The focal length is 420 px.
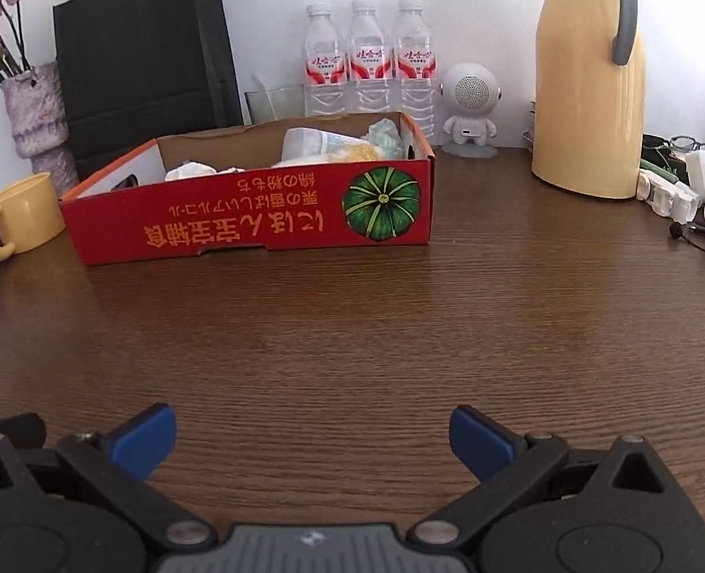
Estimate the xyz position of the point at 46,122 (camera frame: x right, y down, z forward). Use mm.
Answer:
(-479, -273, 510)

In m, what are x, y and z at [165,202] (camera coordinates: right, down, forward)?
(-0.149, -0.069, 0.314)

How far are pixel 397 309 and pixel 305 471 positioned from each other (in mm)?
125

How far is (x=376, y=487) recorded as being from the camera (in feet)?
0.525

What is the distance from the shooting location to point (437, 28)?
20.94 inches

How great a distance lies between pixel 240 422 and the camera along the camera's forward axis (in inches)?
7.57

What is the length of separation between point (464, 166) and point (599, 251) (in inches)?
9.59

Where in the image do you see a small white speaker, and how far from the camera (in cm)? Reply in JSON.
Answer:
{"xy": [470, 114], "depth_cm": 54.1}

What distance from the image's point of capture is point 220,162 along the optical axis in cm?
51.9

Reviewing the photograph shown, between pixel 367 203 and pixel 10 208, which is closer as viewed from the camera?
pixel 367 203

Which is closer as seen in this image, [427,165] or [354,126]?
[427,165]

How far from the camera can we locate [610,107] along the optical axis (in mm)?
364

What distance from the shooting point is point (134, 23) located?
1.440 ft

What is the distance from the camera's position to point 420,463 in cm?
16.9

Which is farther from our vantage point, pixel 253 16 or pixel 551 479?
pixel 253 16

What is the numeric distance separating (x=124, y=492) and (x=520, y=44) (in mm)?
689

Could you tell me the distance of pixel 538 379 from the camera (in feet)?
0.675

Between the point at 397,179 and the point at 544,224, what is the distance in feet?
0.520

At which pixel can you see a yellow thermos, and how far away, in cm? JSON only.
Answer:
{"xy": [589, 68], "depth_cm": 35.4}
